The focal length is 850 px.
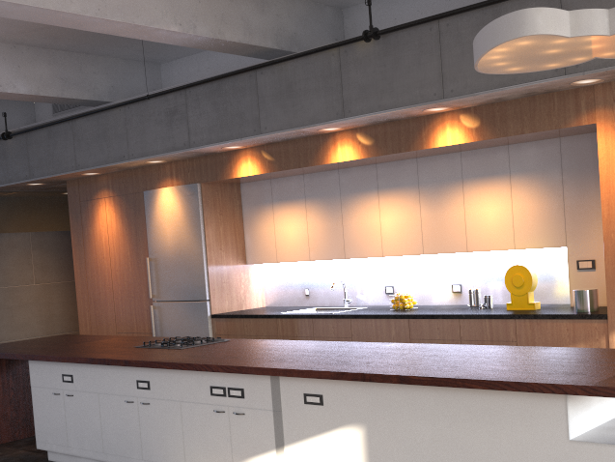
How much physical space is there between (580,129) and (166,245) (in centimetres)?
486

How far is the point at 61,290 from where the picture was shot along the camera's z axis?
12.0 meters

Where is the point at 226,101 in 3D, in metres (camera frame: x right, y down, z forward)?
(-0.75, -1.20, 8.12)

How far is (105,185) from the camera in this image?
409 inches

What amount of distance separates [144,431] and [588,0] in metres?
4.41

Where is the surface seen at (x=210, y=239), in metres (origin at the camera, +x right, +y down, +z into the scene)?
(-1.02, 0.09, 9.23)

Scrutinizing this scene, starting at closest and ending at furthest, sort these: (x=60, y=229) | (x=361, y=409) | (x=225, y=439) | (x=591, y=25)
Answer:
(x=591, y=25)
(x=361, y=409)
(x=225, y=439)
(x=60, y=229)

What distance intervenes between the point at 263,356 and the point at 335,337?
2106 mm

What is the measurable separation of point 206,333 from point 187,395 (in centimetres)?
309

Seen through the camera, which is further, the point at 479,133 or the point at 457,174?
the point at 457,174

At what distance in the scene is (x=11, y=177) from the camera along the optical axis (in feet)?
35.8

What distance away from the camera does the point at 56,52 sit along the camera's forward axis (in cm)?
950

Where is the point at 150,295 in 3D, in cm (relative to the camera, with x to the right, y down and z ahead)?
(-175, 73, 974)

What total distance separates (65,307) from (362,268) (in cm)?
517

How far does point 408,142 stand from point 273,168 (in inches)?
65.2

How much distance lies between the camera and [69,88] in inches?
377

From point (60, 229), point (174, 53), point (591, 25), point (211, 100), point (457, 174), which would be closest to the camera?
point (591, 25)

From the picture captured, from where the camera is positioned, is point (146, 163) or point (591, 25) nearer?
point (591, 25)

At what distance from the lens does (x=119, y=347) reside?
7322 millimetres

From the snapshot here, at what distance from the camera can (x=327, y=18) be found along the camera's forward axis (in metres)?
8.31

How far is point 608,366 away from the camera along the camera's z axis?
4.32 m

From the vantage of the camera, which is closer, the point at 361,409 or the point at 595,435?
the point at 595,435

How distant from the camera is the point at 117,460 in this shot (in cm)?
675
